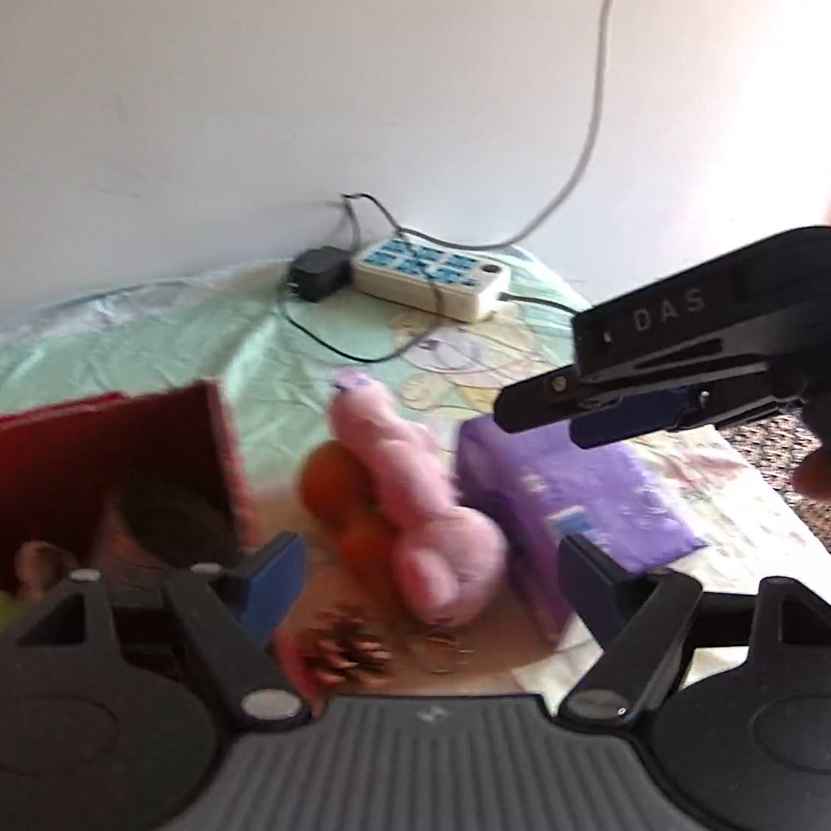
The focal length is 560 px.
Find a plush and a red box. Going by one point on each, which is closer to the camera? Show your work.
Plush: at (447, 552), depth ≈ 26.6 cm
Red box: at (37, 475), depth ≈ 23.4 cm
Depths: 23.4 < 26.6
Closer: red box
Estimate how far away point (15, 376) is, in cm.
42.8
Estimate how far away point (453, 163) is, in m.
0.632
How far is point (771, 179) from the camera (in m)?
0.856
